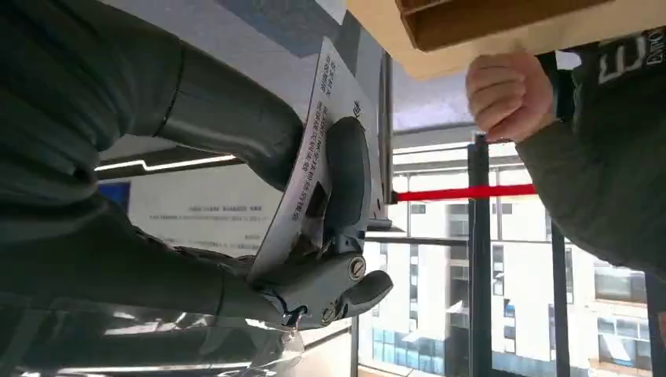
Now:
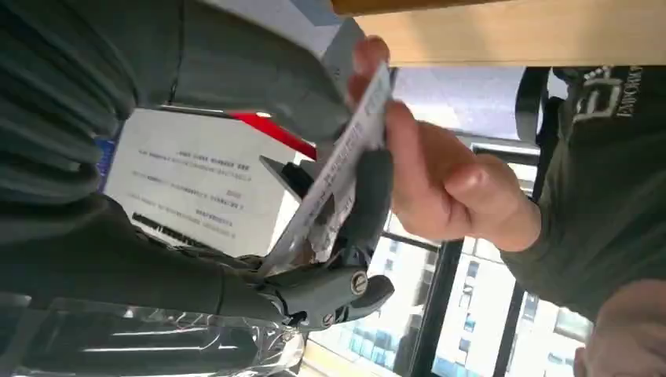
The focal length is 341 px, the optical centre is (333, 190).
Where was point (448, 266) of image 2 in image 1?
[480, 257]
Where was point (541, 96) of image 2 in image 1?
[556, 73]
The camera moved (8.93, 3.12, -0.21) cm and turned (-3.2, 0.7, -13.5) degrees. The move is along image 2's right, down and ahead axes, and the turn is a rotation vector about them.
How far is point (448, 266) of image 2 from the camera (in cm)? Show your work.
Match in image 1: (480, 257)
Lens distortion: small
Corrected for the turn = (480, 257) rotated by (3.2, -0.7, 13.5) degrees = (456, 269)
Shift in x = 456 - 448 = 8 px, too small to triangulate
Depth ~ 321.1 cm
